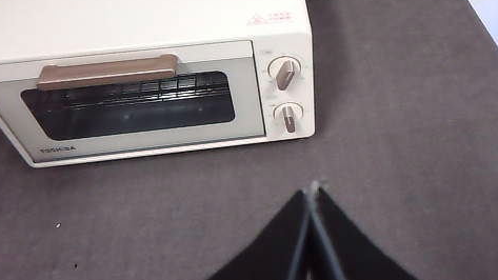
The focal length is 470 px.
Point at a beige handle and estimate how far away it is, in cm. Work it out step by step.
Pixel: (150, 68)
Opposite edges: (39, 78), (176, 66)
Size in pixels = sqrt((176 - 39)^2 + (78 - 66)^2) = 138 px
Real size: about 13.2 cm
Depth = focal length * real size / size in pixels = 470 * 13.2 / 138 = 45.0 cm
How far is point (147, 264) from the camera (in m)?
0.536
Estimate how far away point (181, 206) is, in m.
0.586
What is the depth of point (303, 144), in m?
0.653
